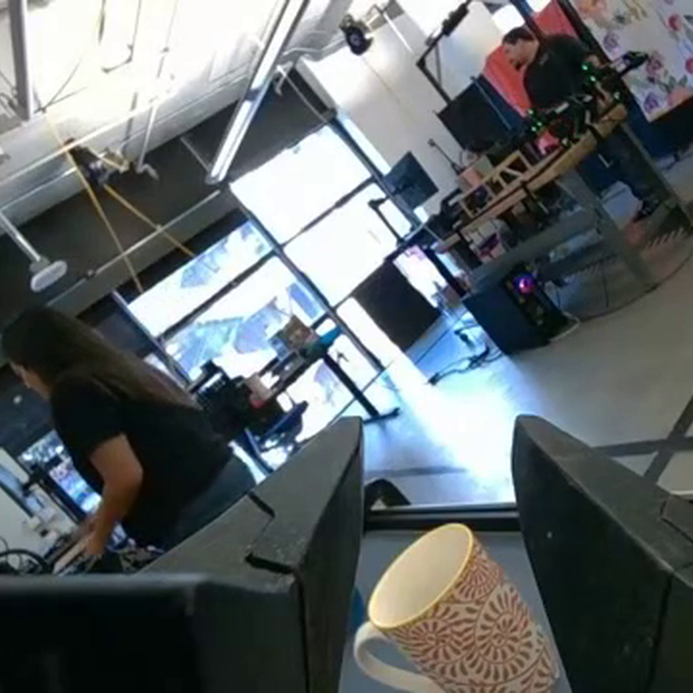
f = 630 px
The red-patterned white mug sits 288 millimetres from the gripper's fingertips.
